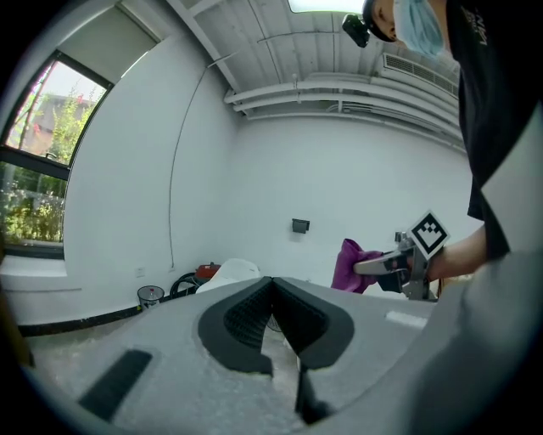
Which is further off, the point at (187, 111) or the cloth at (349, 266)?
The point at (187, 111)
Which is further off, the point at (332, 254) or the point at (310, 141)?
The point at (310, 141)
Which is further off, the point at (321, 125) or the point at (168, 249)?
The point at (321, 125)
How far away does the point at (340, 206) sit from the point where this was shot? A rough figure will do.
1.2 metres
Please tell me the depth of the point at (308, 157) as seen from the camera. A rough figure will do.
1.4 metres
